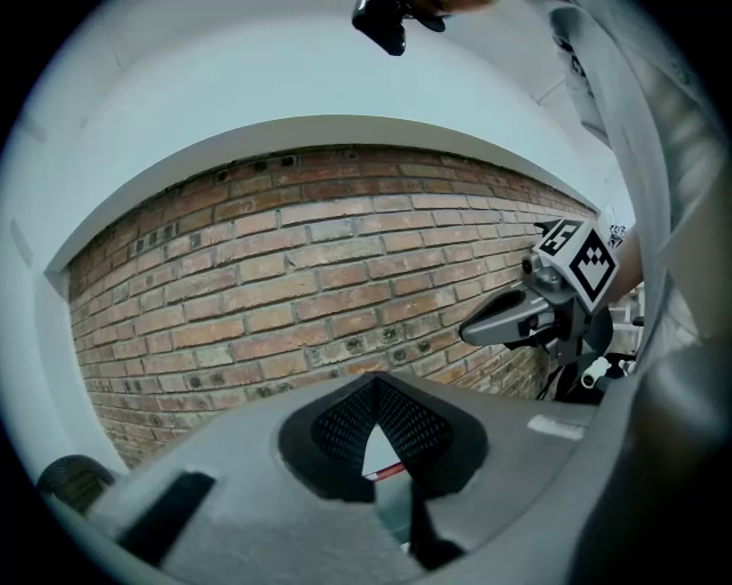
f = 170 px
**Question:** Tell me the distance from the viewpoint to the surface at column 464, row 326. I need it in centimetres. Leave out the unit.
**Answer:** 19.4

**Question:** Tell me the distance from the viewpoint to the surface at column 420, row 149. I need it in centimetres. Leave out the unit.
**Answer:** 46.0

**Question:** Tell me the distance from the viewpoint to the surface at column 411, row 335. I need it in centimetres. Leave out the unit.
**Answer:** 44.4

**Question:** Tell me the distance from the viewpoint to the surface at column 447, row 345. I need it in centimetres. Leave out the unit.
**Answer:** 46.9

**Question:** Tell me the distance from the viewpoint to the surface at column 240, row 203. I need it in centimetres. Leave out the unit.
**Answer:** 35.4

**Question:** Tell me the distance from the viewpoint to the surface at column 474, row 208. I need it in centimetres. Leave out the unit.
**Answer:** 52.7

